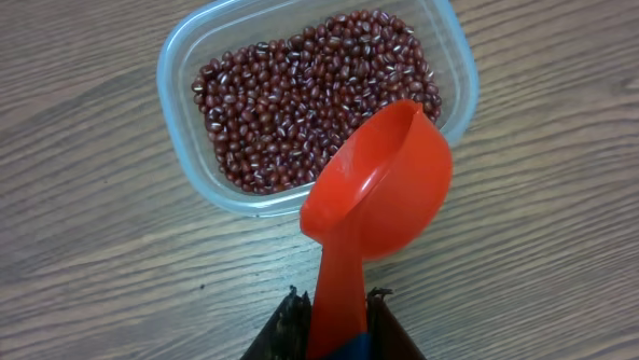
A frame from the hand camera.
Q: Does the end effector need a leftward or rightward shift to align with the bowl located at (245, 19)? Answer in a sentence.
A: In the photo, the bowl is found to the left of the gripper.
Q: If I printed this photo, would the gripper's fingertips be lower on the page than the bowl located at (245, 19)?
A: Yes.
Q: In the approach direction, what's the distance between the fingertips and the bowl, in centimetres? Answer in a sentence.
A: In the gripper's forward direction, the gap from the tips to the bowl measures 13.8 cm.
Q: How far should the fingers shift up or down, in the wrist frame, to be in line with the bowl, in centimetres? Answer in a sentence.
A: The up/down move of the end effector in its own frame that lines it up with the bowl is 7.5 cm up.
